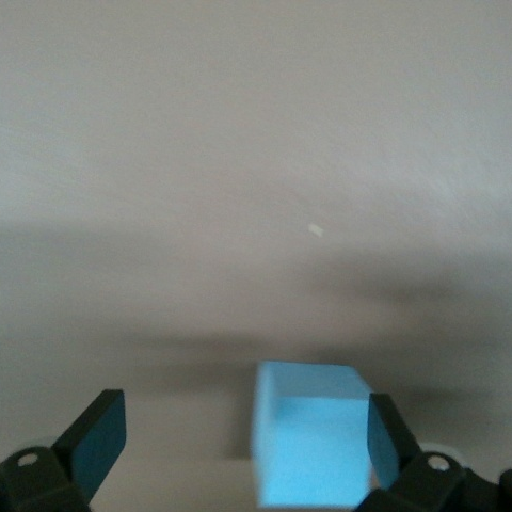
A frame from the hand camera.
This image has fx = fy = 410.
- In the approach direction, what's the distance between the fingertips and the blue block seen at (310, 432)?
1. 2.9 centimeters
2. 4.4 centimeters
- 2. 4.4 centimeters
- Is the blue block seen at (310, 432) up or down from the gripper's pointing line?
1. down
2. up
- 1. down
